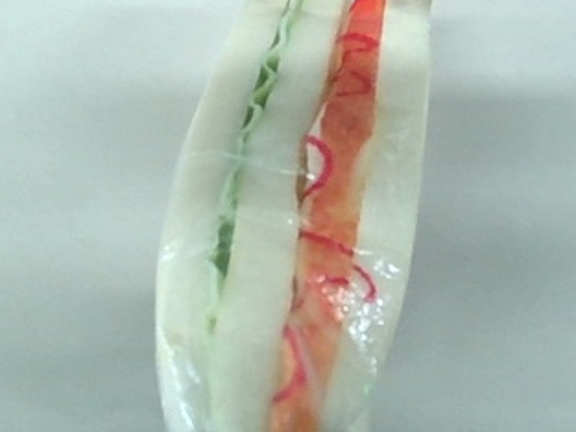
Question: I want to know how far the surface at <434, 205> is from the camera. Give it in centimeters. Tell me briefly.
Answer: 26.9 cm or so.

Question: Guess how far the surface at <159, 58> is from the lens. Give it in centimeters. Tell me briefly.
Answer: Estimated at 24.8 cm.

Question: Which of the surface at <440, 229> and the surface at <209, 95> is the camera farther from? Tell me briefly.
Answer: the surface at <440, 229>

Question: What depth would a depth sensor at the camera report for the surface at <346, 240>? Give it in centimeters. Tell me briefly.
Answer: Somewhere near 12.0 cm.

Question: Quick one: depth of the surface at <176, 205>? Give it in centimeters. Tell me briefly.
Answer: 12.4 cm or so.

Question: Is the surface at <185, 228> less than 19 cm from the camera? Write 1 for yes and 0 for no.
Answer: 1

